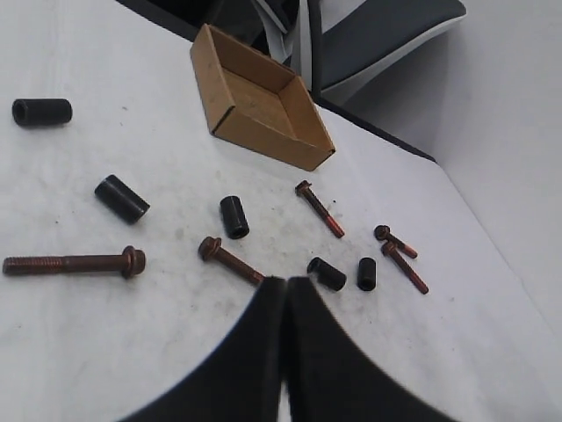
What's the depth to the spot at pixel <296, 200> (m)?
about 0.464 metres
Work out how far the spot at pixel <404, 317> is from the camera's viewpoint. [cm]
about 45.2 centimetres
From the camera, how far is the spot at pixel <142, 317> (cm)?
about 26.0 centimetres
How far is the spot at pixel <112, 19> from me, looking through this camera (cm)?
about 46.1 centimetres
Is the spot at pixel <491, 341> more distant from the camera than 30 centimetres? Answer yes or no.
yes
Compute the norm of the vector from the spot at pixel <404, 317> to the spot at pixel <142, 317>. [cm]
about 29.0 centimetres
